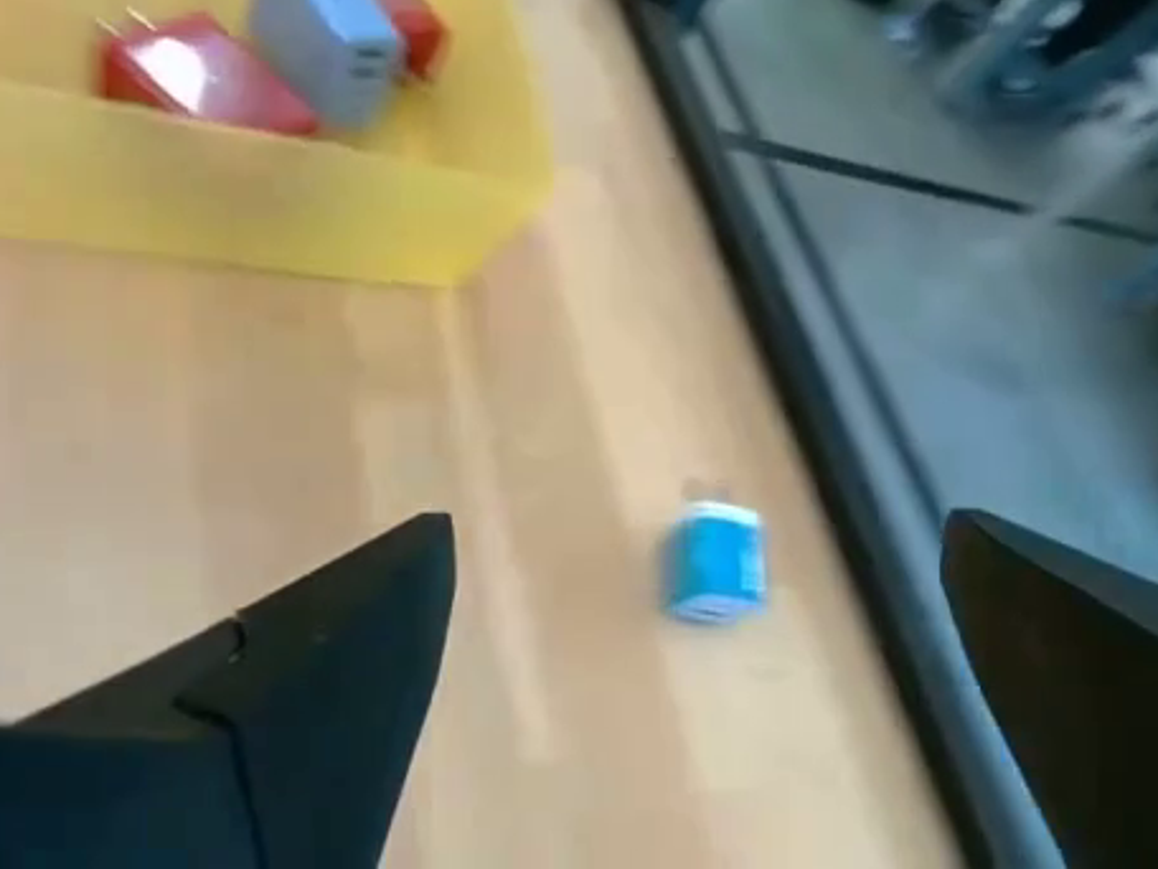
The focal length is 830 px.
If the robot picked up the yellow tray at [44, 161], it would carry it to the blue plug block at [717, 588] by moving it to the right in the frame.
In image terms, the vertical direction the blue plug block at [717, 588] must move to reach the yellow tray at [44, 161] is up.
